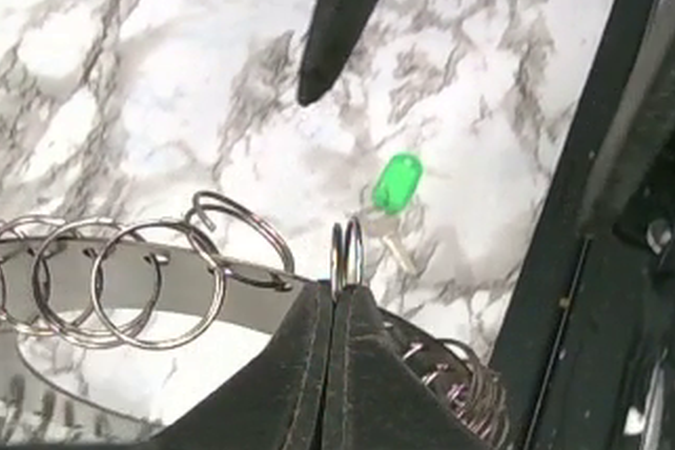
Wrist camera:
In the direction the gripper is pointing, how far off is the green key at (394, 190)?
Approximately 25.7 cm.
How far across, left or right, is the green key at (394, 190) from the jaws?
Right: 2.0 cm.
